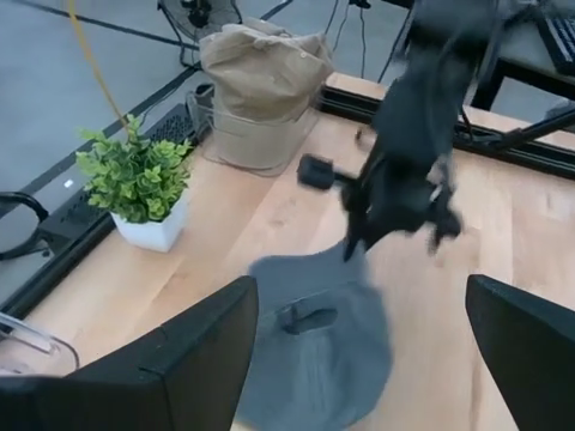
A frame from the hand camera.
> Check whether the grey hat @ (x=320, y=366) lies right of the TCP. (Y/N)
N
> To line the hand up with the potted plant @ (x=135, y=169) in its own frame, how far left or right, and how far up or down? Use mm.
To line the gripper up with the potted plant @ (x=135, y=169) in its own frame, it should move 211 mm to the left and 36 mm down.
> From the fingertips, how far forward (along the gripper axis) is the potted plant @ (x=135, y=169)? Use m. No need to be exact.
About 0.31 m along the axis.
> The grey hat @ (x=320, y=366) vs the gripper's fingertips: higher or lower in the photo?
The grey hat @ (x=320, y=366) is lower in the photo.
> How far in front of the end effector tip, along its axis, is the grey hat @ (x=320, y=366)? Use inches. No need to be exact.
Approximately 9 in.
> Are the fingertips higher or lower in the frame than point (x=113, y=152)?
In the frame, the fingertips appear lower than point (x=113, y=152).
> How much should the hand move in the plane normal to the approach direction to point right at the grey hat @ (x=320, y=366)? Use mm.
To center the grey hat @ (x=320, y=366) on the tool axis, the gripper moves 12 mm to the left and 220 mm down.
